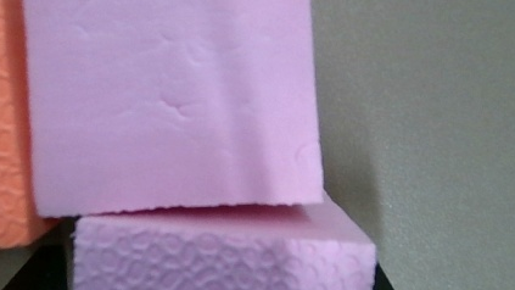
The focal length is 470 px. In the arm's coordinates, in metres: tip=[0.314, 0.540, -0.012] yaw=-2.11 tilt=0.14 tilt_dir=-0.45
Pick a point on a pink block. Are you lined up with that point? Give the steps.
Pink block: pixel (169, 29)
Spot straight below the gripper: (205, 251)
Offset right in the image ≈ -0.002 m
Offset up in the image ≈ 0.069 m
Image right, in the arm's axes = (cos(yaw), sin(yaw)) = (cos(-2.11), sin(-2.11)) = (-0.513, -0.858)
Image up, in the arm's axes = (-sin(yaw), cos(yaw)) = (0.858, -0.513)
Move = offset right × image right + offset up × image up = -0.002 × (-0.513, -0.858) + 0.069 × (0.858, -0.513) = (0.060, -0.034) m
New position = tip + move = (0.314, 0.540) + (0.060, -0.034) = (0.374, 0.506) m
Length of the move = √(0.060² + (-0.034)²) = 0.069 m
Lined up (within 0.02 m)? 0.069 ≥ 0.02, so no
